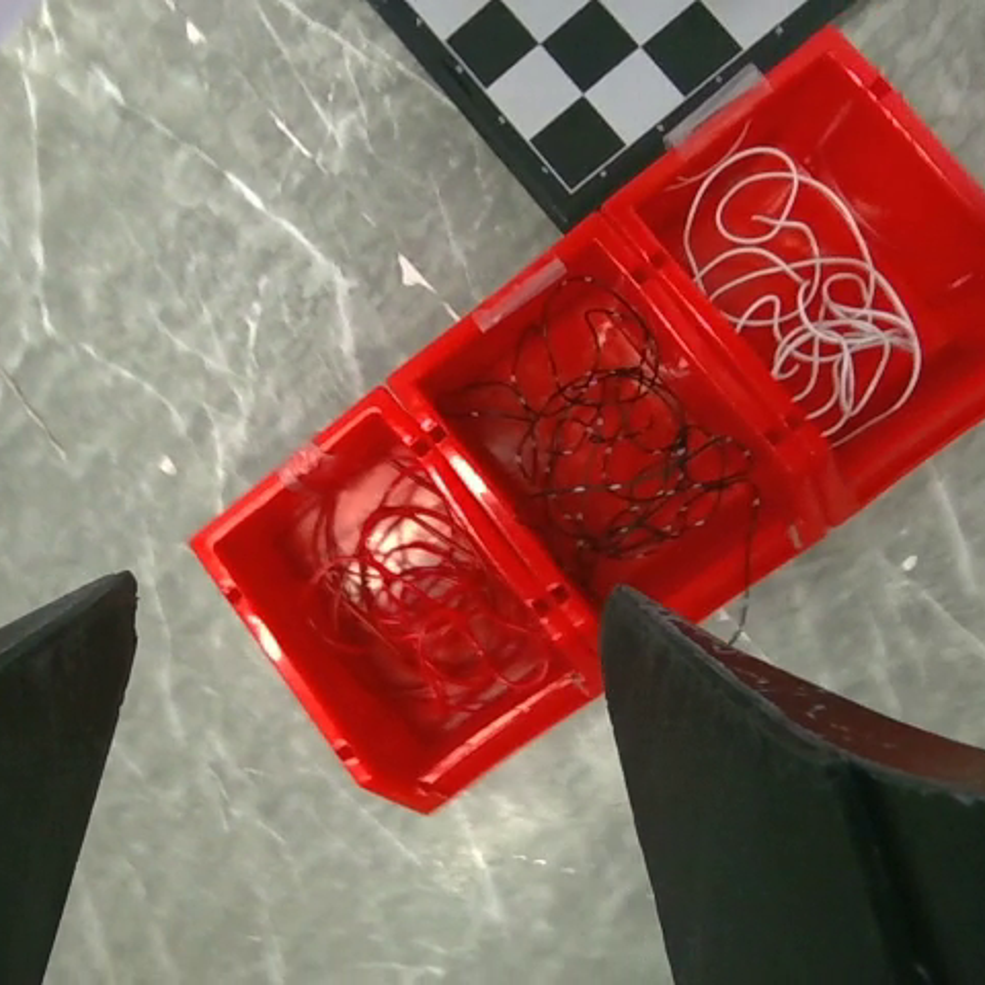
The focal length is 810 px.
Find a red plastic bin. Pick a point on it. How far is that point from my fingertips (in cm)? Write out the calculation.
Where the fingertips would meet: at (365, 593), depth ≈ 14.9 cm
Red plastic bin: at (955, 255), depth ≈ 34.8 cm
Ahead = object depth − fingertip depth = 34.8 − 14.9 = 19.9 cm
Right of the fingertips ≈ 25.0 cm
Down from the fingertips ≈ -12.4 cm
Total distance = √(ahead² + right² + down²) = √(19.9² + 25.0² + (-12.4)²) = 34.3 cm
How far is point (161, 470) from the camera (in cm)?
46.8
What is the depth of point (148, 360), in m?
0.469
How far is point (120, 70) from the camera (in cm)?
47.3
